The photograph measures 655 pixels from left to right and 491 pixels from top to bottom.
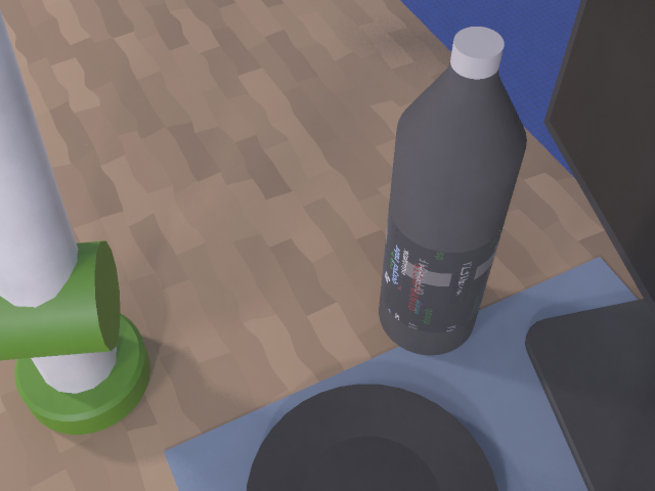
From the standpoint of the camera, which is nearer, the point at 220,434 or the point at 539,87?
the point at 220,434

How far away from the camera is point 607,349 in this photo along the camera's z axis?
2.287 ft

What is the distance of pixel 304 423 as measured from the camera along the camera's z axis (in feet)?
2.137

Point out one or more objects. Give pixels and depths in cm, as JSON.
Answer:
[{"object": "bottle", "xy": [449, 197], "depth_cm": 53.1}]

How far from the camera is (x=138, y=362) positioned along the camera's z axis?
26.07 inches

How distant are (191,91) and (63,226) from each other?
0.413 metres

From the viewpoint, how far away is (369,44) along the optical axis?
0.960 meters

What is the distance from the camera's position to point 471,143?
506 mm

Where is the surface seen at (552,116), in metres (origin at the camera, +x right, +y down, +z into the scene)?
(0.211, -0.122, 0.751)

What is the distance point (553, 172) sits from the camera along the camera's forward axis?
0.836m

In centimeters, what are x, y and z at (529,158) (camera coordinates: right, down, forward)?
(21.5, -9.3, 84.8)

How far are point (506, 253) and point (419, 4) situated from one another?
1.802m

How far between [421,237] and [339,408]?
0.175 m

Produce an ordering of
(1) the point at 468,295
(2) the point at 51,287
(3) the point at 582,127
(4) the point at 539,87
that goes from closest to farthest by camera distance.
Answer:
(2) the point at 51,287, (1) the point at 468,295, (3) the point at 582,127, (4) the point at 539,87

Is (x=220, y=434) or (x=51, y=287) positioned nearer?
(x=51, y=287)

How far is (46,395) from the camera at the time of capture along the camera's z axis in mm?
643

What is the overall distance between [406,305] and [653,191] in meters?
0.207

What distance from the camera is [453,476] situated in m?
0.629
